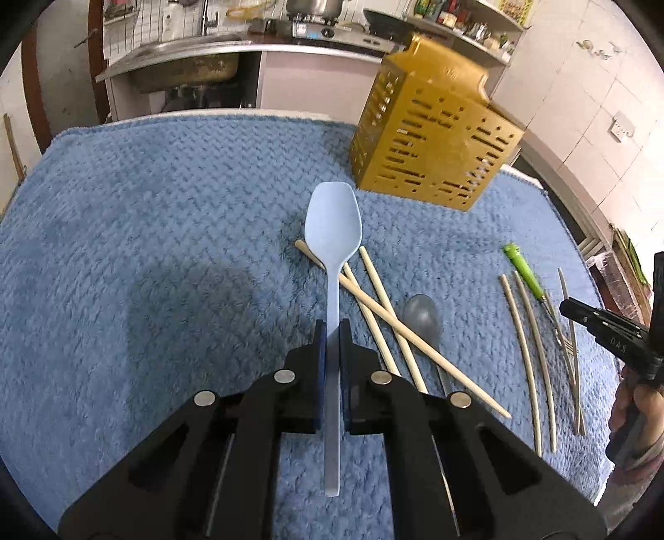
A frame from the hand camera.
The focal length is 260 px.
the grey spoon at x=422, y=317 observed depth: 179 millimetres.
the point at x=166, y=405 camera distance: 113 millimetres.
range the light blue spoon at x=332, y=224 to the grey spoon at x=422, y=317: 95 millimetres.
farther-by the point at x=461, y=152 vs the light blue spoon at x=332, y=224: 55 millimetres.
